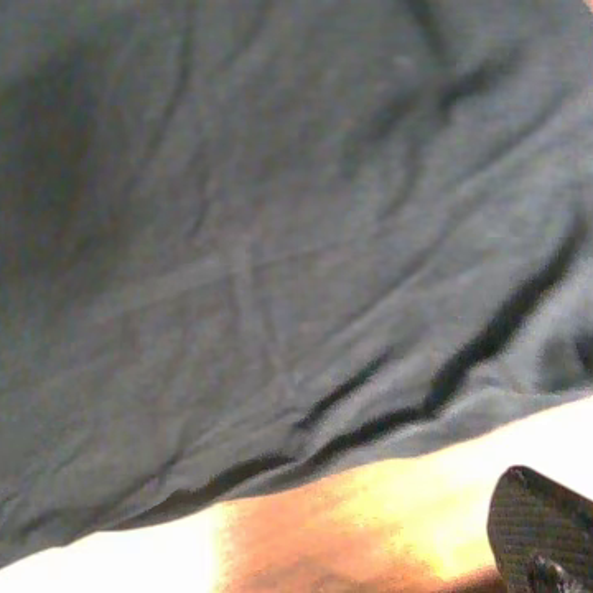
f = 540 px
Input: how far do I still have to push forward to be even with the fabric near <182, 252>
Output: ~163 mm
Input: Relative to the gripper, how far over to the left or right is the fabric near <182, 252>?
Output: 28 mm to the left
